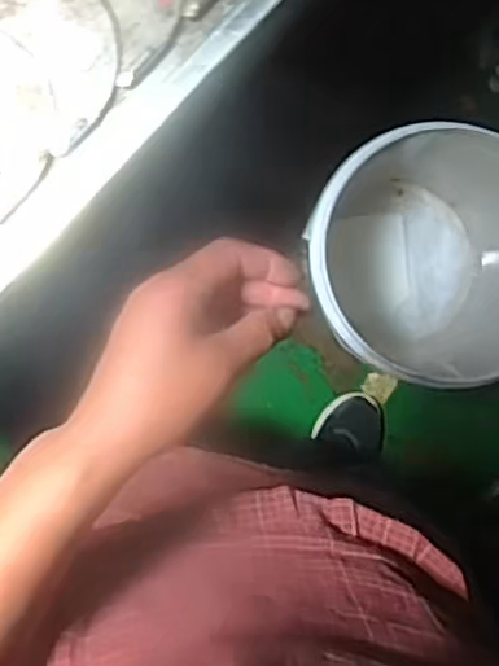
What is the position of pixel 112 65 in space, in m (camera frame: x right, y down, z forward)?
(-0.110, -0.215, 0.603)

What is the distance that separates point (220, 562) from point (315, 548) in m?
0.059

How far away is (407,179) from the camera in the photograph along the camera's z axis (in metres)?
1.324

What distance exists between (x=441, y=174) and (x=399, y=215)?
0.099 m

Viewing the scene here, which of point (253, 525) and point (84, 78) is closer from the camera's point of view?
point (253, 525)

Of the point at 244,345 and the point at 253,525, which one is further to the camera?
the point at 253,525

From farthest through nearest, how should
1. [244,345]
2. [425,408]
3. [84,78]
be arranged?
[425,408] → [84,78] → [244,345]

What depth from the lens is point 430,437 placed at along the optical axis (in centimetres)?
148.6

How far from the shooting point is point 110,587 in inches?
17.09

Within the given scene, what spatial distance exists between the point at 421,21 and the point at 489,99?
177 mm

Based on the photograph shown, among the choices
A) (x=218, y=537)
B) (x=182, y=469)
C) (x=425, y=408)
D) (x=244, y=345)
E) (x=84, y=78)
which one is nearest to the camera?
(x=244, y=345)

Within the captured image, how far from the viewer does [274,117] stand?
980 mm

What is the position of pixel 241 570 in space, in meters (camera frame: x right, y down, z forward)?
(-0.006, 0.124, 0.449)

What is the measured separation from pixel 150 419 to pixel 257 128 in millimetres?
684

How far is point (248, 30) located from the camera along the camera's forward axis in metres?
0.592

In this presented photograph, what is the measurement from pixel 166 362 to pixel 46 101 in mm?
329

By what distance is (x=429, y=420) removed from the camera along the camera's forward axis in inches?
58.35

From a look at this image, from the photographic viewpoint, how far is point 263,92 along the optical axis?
0.965m

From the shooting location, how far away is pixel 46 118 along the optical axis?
1.974ft

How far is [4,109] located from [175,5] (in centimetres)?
16.2

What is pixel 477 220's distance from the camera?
1282mm

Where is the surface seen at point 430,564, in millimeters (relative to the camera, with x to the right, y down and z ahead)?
(111, 140, 529)
